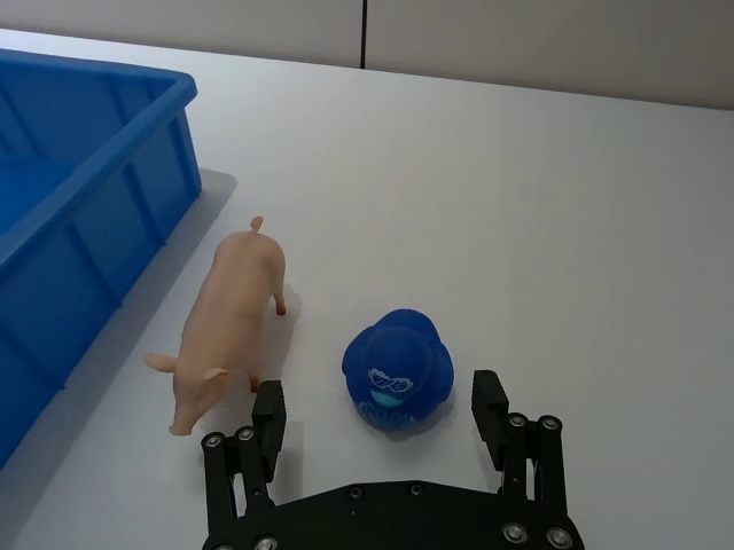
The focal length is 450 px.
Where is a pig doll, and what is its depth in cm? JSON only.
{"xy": [224, 325], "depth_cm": 16.8}
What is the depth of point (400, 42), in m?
0.433
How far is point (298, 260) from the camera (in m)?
0.257
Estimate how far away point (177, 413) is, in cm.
15.8
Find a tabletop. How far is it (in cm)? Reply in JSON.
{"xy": [549, 195], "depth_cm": 31.1}
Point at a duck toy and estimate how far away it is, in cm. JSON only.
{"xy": [395, 372], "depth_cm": 16.4}
